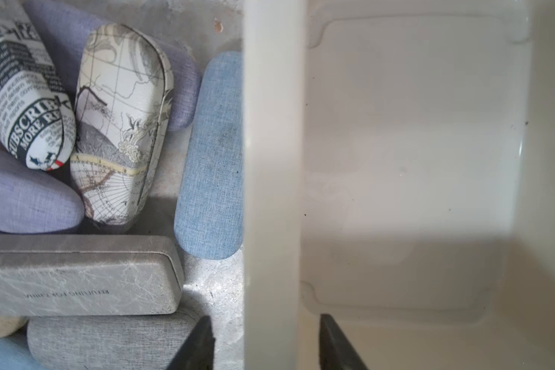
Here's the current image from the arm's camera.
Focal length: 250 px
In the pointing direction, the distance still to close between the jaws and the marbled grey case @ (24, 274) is eight centimetres.
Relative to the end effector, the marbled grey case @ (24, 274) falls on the left.
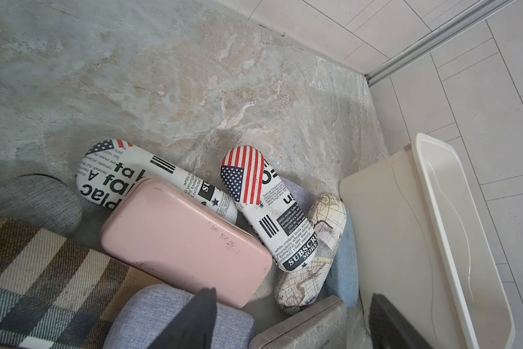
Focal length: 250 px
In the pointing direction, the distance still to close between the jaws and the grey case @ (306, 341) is ten centimetres.
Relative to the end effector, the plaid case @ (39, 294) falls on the left.
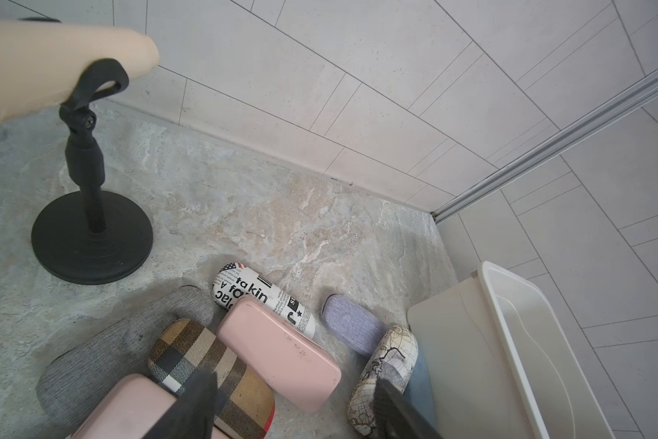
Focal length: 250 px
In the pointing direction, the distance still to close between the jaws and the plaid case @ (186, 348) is eleven centimetres.
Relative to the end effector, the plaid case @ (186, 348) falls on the left.
